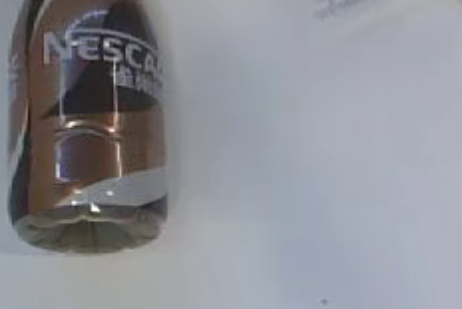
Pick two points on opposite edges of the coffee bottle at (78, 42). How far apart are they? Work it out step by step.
Real span ~ 5.2 cm
Edges: (12, 42), (156, 42)
Span in the image = 156 - 12 = 144 px
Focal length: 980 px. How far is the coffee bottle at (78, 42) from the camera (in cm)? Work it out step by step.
Distance = focal length * real span / span in the image = 980 * 5.2 / 144 = 35.4 cm
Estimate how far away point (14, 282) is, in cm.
38.3
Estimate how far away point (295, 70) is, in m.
0.424
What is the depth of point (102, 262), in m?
0.390
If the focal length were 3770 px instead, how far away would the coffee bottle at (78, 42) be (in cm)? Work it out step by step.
Distance = focal length * real span / span in the image = 3770 * 5.2 / 144 = 136.1 cm
